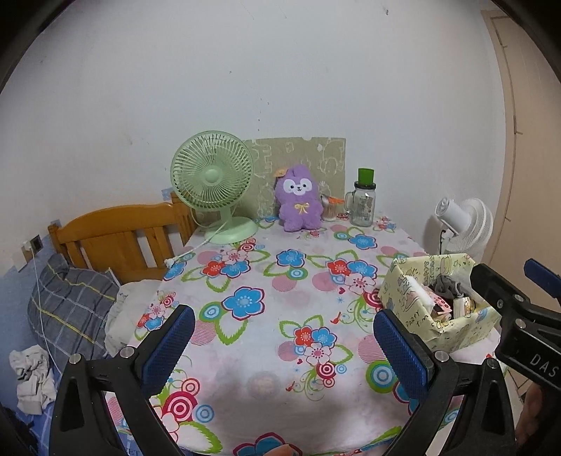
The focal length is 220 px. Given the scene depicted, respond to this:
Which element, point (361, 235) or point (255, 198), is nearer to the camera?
point (361, 235)

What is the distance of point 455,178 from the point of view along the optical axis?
29.47 inches

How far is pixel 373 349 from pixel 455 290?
0.174 m

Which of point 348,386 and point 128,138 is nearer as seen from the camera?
point 348,386

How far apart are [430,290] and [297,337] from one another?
246mm

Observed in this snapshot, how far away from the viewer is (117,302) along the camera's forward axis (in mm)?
620

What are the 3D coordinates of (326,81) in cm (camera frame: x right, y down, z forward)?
(14.9, -55.9, 57.1)

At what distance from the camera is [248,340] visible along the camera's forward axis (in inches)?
12.76

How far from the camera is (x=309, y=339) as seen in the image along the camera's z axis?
321 millimetres

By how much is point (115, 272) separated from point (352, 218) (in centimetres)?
105.8

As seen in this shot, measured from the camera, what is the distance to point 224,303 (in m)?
0.400

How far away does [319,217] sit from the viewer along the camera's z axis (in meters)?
0.672

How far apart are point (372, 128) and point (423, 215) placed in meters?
0.464

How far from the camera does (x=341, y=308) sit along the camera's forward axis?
1.230 ft

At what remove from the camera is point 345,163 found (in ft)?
2.363

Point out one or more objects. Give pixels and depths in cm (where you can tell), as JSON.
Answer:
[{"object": "yellow patterned box", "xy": [435, 302]}, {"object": "green lid", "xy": [366, 176], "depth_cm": 61.1}, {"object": "flowered table", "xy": [267, 316], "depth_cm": 37.1}, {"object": "green desk fan", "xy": [214, 182], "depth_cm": 49.5}, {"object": "wooden headboard", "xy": [119, 239], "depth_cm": 73.5}, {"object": "purple plush toy", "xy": [299, 200], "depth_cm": 64.8}]

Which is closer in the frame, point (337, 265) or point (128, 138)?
point (337, 265)

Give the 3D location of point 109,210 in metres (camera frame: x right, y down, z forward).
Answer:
(-0.711, -0.143, 0.667)
